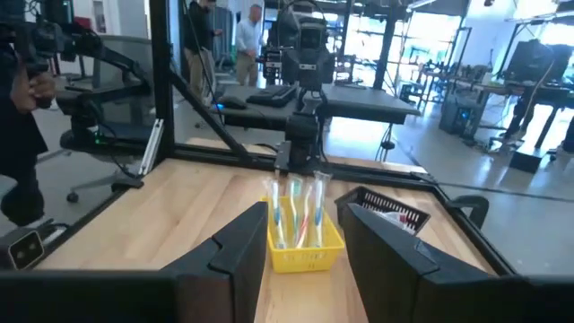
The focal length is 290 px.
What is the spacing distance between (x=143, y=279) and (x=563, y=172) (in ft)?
15.428

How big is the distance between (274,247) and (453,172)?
3.129 meters

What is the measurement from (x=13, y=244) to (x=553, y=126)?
210.30 inches

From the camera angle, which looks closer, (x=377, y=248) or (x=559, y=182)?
(x=377, y=248)

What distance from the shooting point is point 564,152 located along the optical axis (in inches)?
154.25

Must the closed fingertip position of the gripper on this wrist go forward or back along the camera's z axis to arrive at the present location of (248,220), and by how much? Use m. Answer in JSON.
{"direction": "back", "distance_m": 0.022}

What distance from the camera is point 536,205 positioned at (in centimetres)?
256.6

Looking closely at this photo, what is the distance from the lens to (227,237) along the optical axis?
75 mm

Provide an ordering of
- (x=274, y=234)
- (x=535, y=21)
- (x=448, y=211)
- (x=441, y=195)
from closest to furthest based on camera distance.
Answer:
(x=274, y=234) < (x=448, y=211) < (x=441, y=195) < (x=535, y=21)

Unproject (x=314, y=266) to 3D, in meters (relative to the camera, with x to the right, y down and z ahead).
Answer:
(0.046, 0.160, 0.451)

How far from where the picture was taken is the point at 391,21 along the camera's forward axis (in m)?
1.292

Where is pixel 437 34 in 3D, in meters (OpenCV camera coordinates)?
(2.168, -1.828, 4.104)

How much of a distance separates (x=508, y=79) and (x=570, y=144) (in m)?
1.203

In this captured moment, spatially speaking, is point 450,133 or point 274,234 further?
point 450,133

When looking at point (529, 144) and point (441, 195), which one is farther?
point (529, 144)

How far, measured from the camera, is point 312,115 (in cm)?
74.7

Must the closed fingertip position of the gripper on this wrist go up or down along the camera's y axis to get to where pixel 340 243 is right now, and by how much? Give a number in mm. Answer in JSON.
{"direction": "down", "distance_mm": 104}

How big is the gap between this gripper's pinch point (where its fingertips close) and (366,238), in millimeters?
28

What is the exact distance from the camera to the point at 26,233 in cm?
39.7

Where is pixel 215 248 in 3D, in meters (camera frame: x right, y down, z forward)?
(-0.016, 0.020, 0.069)

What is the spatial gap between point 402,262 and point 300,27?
612mm

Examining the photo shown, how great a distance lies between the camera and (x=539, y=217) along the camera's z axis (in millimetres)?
2364

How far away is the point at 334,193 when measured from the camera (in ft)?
2.349

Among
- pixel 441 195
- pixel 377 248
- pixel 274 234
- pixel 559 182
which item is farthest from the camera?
pixel 559 182

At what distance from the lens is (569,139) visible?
3.767 m

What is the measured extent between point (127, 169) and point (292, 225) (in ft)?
1.558

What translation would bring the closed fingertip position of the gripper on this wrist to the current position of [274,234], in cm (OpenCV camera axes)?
(-2.7, 10.2, 38.5)
